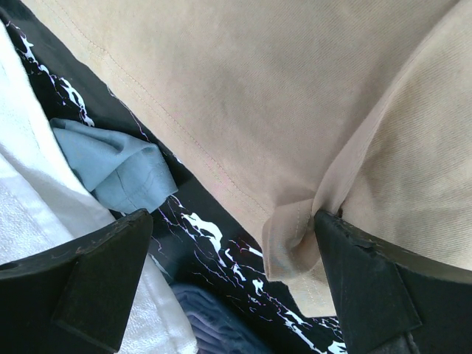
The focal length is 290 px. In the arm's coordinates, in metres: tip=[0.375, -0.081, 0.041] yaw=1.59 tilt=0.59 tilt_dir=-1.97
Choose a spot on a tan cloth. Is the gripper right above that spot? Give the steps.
Tan cloth: pixel (262, 91)
Going straight down, the gripper lands at: (254, 193)
Error right in the image ≈ 0.001 m
Error up in the image ≈ 0.060 m
Image right, in the arm's axes = (cos(yaw), sin(yaw)) = (cos(1.59), sin(1.59)) = (-0.019, 1.000)
Image up, in the arm's axes = (-sin(yaw), cos(yaw)) = (-1.000, -0.019)
Move = error right * image right + error up * image up = 0.001 * (-0.019, 1.000) + 0.060 * (-1.000, -0.019) = (-0.060, 0.000) m
Target = tip + move = (0.375, -0.081) + (-0.060, 0.000) = (0.315, -0.081) m
Distance to move = sqrt((-0.060)^2 + 0.000^2) = 0.060 m
Lined up (within 0.02 m)? 0.060 >= 0.02, so no
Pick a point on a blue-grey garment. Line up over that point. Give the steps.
Blue-grey garment: pixel (122, 169)
Going straight down, the gripper lands at: (254, 193)
Error right in the image ≈ -0.122 m
Error up in the image ≈ -0.029 m (measured parallel to the ground, though from here the point appears above the landing spot)
Image right, in the arm's axes = (cos(yaw), sin(yaw)) = (cos(1.59), sin(1.59)) = (-0.019, 1.000)
Image up, in the arm's axes = (-sin(yaw), cos(yaw)) = (-1.000, -0.019)
Move = error right * image right + error up * image up = -0.122 * (-0.019, 1.000) + (-0.029) * (-1.000, -0.019) = (0.031, -0.121) m
Target = tip + move = (0.375, -0.081) + (0.031, -0.121) = (0.406, -0.202) m
Distance to move = sqrt(0.031^2 + (-0.121)^2) = 0.125 m
Already lined up (within 0.02 m)? 0.125 >= 0.02, so no
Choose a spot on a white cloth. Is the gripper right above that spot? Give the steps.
White cloth: pixel (48, 209)
Going straight down, the gripper lands at: (254, 193)
Error right in the image ≈ -0.161 m
Error up in the image ≈ -0.055 m
Image right, in the arm's axes = (cos(yaw), sin(yaw)) = (cos(1.59), sin(1.59)) = (-0.019, 1.000)
Image up, in the arm's axes = (-sin(yaw), cos(yaw)) = (-1.000, -0.019)
Move = error right * image right + error up * image up = -0.161 * (-0.019, 1.000) + (-0.055) * (-1.000, -0.019) = (0.058, -0.160) m
Target = tip + move = (0.375, -0.081) + (0.058, -0.160) = (0.433, -0.241) m
Distance to move = sqrt(0.058^2 + (-0.160)^2) = 0.170 m
Lined up (within 0.02 m)? 0.170 >= 0.02, so no
